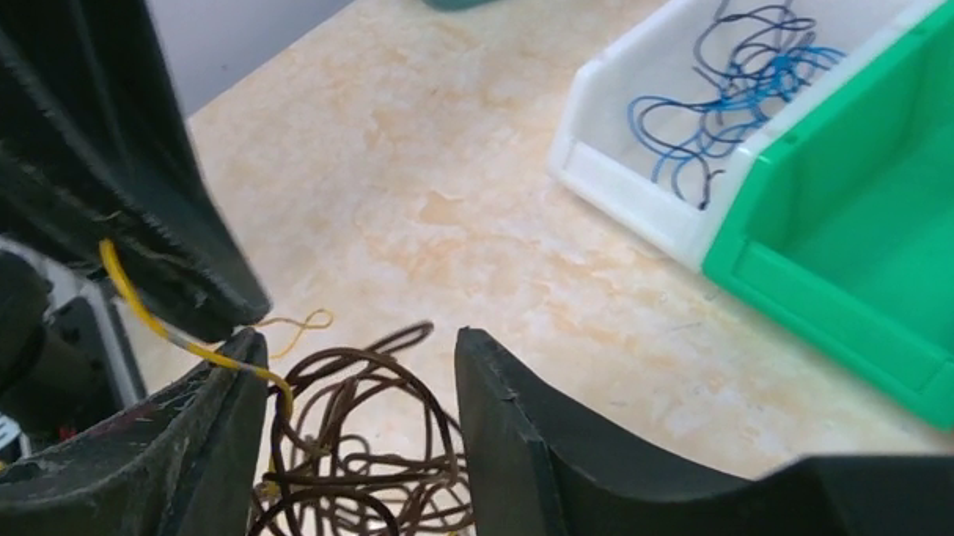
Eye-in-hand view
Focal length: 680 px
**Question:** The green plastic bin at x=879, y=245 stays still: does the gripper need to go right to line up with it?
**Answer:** Yep

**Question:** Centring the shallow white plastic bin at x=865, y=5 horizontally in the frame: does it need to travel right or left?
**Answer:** Left

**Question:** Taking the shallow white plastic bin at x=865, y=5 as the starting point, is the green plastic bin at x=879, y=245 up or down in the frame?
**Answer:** Down

